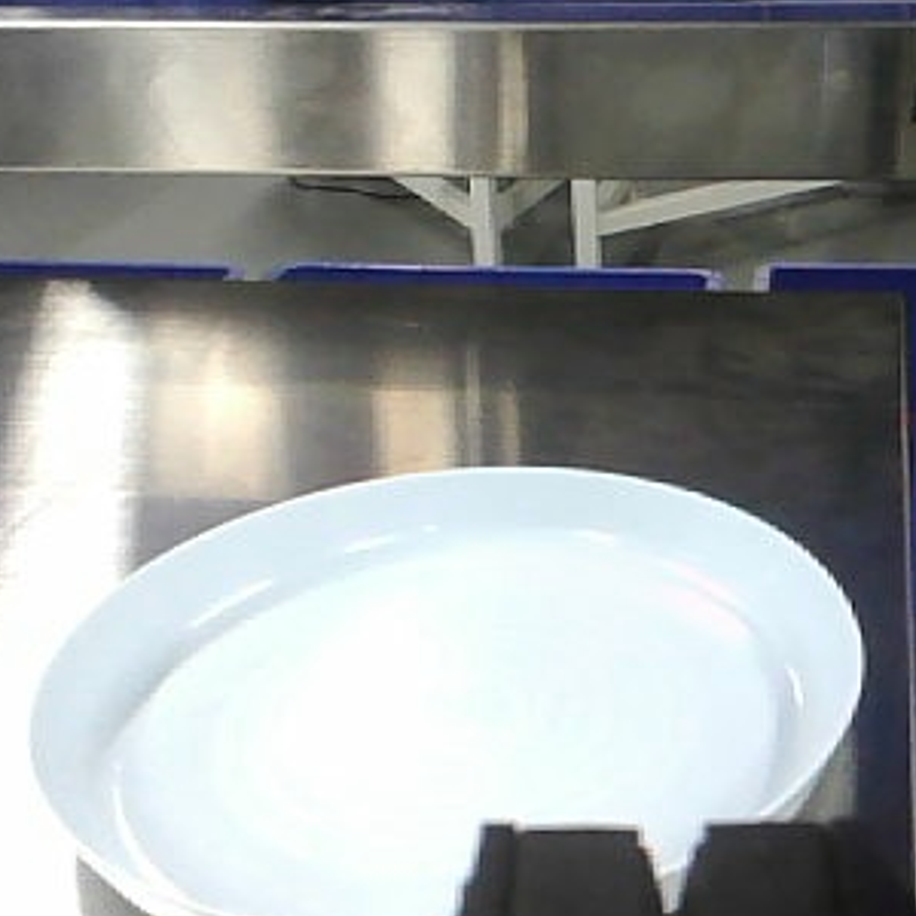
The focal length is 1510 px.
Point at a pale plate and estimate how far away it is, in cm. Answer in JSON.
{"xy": [374, 670], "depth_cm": 36.9}
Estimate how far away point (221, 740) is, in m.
0.345
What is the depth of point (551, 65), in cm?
57.4
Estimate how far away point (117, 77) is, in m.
0.601
